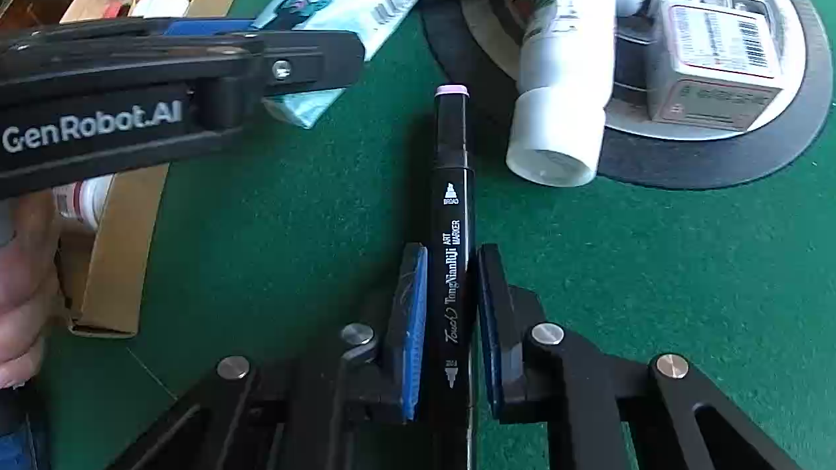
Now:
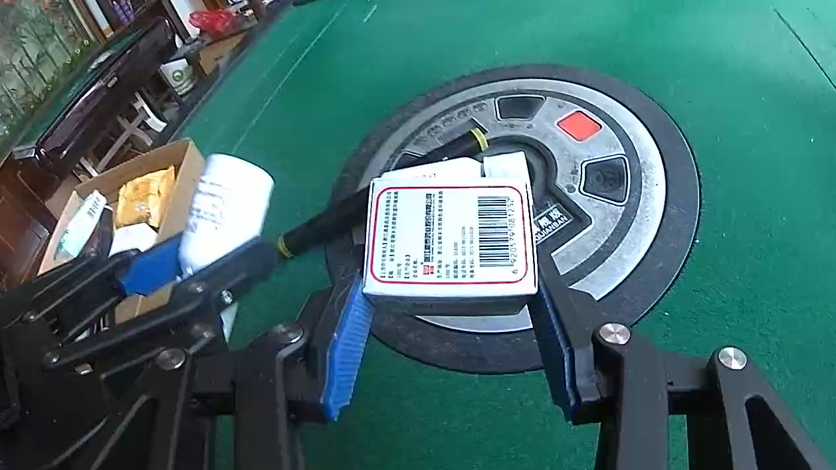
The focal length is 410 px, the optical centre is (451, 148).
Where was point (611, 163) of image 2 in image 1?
[753, 4]
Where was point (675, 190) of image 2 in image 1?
[811, 50]
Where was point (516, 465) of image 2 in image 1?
[673, 306]
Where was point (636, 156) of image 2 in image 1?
[775, 6]
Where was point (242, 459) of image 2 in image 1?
on the gripper
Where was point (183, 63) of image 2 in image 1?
out of view
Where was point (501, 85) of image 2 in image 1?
out of view
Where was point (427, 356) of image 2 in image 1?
hidden
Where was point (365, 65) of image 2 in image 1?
out of view
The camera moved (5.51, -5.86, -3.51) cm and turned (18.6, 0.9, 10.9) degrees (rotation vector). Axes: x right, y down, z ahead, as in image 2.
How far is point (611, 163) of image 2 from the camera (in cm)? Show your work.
Same point in image 1: (753, 4)
Lens distortion: too large to triangulate
Estimated depth ~ 22.6 cm
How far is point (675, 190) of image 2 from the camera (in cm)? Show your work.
Same point in image 1: (811, 50)
Lens distortion: too large to triangulate
Estimated depth ~ 20.0 cm
